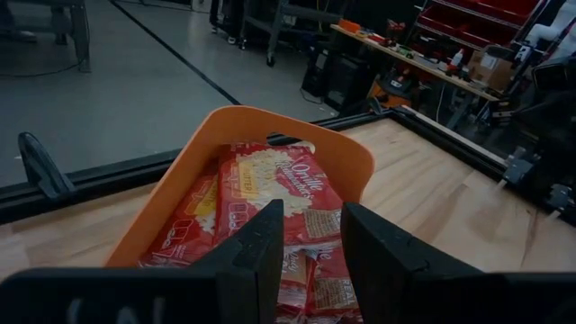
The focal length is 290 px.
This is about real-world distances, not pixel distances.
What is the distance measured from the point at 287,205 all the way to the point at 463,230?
15.19 inches

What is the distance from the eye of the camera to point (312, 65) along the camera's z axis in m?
3.355

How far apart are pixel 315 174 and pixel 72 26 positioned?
2.760 meters

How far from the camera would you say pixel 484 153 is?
0.798 m

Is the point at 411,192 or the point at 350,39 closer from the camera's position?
the point at 411,192

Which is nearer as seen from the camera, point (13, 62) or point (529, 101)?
point (529, 101)

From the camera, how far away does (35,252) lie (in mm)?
254

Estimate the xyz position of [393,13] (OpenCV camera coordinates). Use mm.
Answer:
(1271, -1854, 3551)

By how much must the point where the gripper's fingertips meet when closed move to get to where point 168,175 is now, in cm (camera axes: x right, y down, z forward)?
(-10.2, -1.1, 11.1)

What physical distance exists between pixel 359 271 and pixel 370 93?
328.6 cm

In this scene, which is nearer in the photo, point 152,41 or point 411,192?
point 411,192

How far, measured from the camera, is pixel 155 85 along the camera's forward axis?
8.158ft

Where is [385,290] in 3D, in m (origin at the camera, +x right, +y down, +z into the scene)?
(0.023, 0.030, 0.070)

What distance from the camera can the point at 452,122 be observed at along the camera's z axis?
3.169 metres

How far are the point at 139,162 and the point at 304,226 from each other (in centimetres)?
25.2

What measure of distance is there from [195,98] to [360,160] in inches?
95.13

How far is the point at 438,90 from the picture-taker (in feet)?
10.231

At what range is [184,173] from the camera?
0.250 meters

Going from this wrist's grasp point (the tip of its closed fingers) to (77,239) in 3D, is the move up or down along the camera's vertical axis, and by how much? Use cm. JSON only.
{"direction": "down", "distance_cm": 5.2}

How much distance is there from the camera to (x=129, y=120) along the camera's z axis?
198.1 cm

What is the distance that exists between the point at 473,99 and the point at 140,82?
10.675 feet

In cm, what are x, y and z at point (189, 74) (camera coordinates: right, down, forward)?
(-100.2, -90.0, 288.5)

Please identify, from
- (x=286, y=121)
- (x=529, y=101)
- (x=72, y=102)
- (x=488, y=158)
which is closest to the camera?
(x=286, y=121)

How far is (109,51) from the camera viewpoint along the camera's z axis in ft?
9.152

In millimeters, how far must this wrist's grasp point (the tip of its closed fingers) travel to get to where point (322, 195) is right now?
133

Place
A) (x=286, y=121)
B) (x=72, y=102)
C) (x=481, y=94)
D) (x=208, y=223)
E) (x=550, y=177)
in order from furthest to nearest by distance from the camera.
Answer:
1. (x=481, y=94)
2. (x=72, y=102)
3. (x=550, y=177)
4. (x=286, y=121)
5. (x=208, y=223)

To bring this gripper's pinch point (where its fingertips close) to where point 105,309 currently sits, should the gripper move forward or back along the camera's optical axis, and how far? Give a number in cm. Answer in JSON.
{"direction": "back", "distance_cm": 7.5}
